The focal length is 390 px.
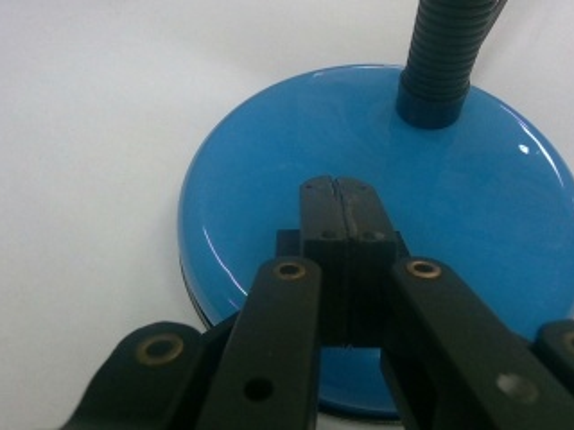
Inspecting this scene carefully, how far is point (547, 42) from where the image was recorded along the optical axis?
0.210 metres

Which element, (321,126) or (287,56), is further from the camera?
(287,56)

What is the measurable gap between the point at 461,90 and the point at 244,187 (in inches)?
3.22

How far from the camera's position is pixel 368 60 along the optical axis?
0.678 ft

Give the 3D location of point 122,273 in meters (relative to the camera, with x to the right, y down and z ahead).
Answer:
(-0.059, 0.021, 0.142)

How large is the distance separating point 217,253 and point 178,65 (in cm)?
13.7

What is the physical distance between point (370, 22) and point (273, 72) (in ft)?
0.239

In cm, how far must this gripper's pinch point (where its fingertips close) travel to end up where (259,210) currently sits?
2.7

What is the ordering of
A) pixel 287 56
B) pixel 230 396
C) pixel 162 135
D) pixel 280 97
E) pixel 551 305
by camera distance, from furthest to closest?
pixel 287 56
pixel 162 135
pixel 280 97
pixel 551 305
pixel 230 396

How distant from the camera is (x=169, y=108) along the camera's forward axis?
0.193m

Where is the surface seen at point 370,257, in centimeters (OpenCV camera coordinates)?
(1.7, 0.9, 7.8)

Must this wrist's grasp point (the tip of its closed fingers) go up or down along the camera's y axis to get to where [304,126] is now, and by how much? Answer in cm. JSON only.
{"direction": "up", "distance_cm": 3.9}

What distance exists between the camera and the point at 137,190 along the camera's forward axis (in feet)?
0.537

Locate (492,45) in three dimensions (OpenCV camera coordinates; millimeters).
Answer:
(114, -94, 210)

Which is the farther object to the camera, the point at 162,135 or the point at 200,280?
the point at 162,135

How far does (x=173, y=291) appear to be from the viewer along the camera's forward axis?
137 millimetres

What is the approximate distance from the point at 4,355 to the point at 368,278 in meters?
0.121

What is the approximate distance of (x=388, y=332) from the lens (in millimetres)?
77

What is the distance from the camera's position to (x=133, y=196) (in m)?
0.162

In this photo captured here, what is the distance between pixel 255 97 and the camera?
156mm

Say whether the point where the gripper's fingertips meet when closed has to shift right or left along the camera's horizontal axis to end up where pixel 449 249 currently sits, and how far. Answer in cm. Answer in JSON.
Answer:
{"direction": "right", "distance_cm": 3.4}

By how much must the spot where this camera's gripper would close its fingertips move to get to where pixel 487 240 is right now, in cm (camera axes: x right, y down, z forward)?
(4.6, 0.1, 0.2)

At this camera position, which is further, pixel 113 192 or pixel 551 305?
pixel 113 192

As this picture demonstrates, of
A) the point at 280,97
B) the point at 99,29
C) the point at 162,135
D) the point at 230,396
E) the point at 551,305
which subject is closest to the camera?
the point at 230,396

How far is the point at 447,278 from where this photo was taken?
69 millimetres

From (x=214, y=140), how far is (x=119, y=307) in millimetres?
67
